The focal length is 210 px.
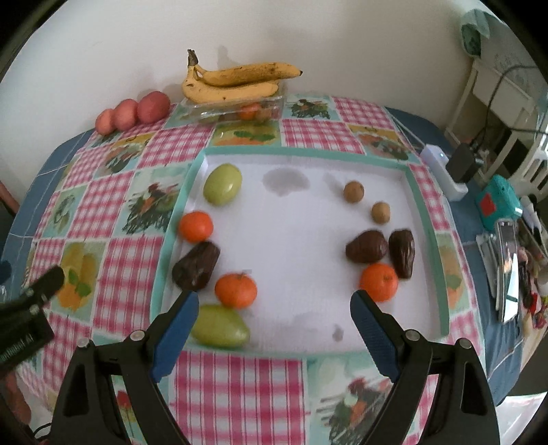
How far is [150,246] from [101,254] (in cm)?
8.9

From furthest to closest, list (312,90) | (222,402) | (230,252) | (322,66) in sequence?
(312,90)
(322,66)
(230,252)
(222,402)

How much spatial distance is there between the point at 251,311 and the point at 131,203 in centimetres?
23.6

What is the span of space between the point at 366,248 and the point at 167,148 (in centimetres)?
33.8

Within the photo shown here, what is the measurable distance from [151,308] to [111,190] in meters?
0.243

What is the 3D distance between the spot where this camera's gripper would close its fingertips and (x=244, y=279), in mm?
55

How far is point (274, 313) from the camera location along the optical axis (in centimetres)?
19.0

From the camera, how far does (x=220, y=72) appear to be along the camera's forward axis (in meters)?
0.288

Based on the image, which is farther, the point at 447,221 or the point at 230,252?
the point at 447,221

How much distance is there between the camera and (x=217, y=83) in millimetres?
303

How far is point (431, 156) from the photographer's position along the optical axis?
29.1 cm

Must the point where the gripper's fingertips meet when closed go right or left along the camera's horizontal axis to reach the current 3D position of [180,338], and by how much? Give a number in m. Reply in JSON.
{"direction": "left", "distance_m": 0.043}

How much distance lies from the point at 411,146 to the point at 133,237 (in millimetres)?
513

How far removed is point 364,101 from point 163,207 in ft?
1.663

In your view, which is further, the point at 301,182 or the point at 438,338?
the point at 301,182

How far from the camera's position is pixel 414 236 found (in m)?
0.228

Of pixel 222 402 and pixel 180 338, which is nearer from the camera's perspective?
pixel 180 338

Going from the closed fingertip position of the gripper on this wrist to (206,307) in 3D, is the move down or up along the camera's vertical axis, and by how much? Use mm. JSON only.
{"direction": "down", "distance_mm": 24}

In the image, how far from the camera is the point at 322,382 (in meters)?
0.157

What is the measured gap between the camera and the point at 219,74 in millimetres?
290

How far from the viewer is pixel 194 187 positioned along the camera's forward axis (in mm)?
248

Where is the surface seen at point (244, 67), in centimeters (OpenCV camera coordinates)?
(-5.0, -29.9, 28.5)

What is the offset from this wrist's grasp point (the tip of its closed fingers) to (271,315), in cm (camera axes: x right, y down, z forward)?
(-0.2, 3.9, 6.1)

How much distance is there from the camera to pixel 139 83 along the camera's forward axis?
1.153 feet

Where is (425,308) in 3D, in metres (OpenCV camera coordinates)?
(0.177, 0.084, 0.185)

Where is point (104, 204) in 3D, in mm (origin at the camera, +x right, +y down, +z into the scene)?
(-276, -50, 260)

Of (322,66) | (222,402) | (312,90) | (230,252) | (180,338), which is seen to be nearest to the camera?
(180,338)
